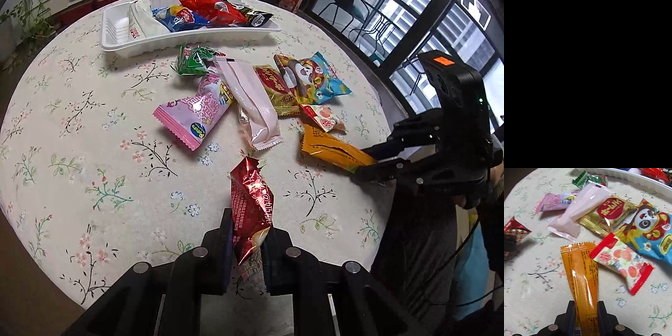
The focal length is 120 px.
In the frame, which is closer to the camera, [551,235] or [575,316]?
[575,316]

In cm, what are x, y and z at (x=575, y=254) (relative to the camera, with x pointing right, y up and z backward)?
(-1.4, -0.2, -13.8)

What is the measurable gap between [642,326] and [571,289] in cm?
8.6

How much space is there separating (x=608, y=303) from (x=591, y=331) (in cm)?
3.4

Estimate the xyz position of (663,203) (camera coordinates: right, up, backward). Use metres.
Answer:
(0.135, 0.095, -0.183)

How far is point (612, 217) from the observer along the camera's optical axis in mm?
156

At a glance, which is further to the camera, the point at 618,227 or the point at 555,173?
the point at 555,173

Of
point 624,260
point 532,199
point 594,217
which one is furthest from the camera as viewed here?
point 532,199

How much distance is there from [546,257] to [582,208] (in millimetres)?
82

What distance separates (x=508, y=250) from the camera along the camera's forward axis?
0.493 feet

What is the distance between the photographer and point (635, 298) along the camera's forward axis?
0.120 metres

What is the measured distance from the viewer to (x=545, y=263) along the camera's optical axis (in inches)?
6.09

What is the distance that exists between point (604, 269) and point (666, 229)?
0.090 m

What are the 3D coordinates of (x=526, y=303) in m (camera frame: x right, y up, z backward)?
(-0.078, -0.062, -0.131)

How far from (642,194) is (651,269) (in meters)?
0.149

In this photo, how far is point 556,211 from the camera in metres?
0.201

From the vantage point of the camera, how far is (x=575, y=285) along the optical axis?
0.408 ft

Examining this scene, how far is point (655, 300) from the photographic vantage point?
115 millimetres

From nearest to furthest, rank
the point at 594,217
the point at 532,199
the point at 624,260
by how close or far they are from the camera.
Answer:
1. the point at 624,260
2. the point at 594,217
3. the point at 532,199

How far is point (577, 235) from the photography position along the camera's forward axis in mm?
168

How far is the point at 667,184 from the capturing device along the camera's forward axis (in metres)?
0.191

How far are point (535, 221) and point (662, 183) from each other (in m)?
0.233

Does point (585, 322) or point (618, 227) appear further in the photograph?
point (618, 227)
